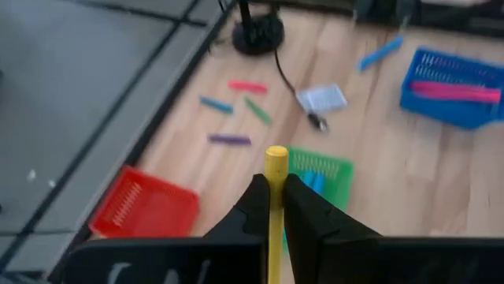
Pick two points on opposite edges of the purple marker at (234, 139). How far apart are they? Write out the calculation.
Real size ≈ 8.7 cm
Edges: (208, 137), (250, 141)
Apparent size = √((250 − 208)² + (141 − 137)²) = 42 px
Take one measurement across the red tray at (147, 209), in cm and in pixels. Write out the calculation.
Real size ≈ 15.5 cm
Edges: (105, 197), (189, 231)
Apparent size = √((189 − 105)² + (231 − 197)²) = 91 px
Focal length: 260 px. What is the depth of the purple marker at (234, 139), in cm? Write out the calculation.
Distance from the camera = focal length × real size / apparent size = 260 × 8.7 / 42 = 53.9 cm
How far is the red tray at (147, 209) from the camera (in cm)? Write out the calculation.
Distance from the camera = focal length × real size / apparent size = 260 × 15.5 / 91 = 44.3 cm
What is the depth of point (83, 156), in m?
1.589
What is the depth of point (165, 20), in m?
2.087
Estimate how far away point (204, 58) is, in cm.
61.8
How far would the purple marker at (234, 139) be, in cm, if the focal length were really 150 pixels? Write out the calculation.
Distance from the camera = focal length × real size / apparent size = 150 × 8.7 / 42 = 31.1 cm
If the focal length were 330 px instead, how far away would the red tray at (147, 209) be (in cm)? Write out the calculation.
Distance from the camera = focal length × real size / apparent size = 330 × 15.5 / 91 = 56.2 cm
